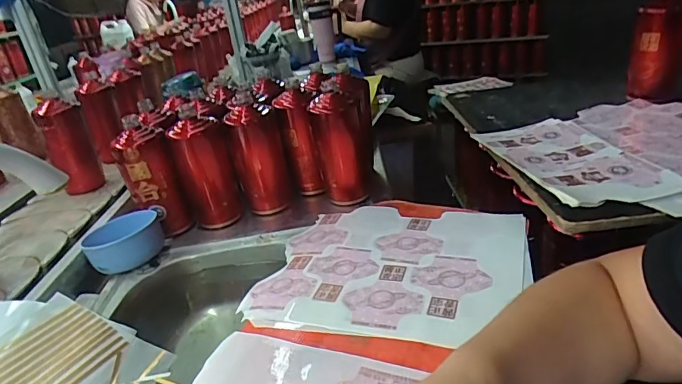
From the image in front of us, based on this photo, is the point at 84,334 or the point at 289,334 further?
the point at 84,334

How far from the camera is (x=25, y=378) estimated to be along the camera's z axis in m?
0.460

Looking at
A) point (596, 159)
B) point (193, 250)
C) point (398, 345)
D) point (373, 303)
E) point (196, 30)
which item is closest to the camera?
point (398, 345)

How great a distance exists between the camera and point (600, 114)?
0.737 meters

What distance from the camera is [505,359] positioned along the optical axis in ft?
0.764

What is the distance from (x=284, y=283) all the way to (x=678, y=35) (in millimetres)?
729

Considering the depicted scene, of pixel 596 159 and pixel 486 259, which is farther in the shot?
pixel 596 159

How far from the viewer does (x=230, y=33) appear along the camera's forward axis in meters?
1.209

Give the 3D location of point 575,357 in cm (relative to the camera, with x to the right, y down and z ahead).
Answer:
(14.1, 9.9, 27.0)

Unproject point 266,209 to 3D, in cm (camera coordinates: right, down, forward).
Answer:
(-12.5, 3.0, 75.5)

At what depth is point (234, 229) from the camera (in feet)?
2.387

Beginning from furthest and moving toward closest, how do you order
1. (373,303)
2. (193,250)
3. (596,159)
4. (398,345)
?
1. (193,250)
2. (596,159)
3. (373,303)
4. (398,345)

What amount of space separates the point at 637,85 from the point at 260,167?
64.7 centimetres

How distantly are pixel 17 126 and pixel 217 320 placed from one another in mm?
594

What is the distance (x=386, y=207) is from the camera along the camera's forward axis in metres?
0.685

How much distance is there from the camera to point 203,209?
73.9cm

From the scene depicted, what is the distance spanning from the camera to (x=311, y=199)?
777 mm

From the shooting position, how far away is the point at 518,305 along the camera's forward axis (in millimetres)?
301

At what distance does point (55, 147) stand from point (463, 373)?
0.786m

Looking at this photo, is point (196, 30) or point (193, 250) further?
point (196, 30)

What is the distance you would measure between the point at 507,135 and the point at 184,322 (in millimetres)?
575

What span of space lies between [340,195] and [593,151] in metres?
0.375

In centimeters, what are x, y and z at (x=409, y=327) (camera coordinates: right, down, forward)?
(7.0, 13.9, 46.2)
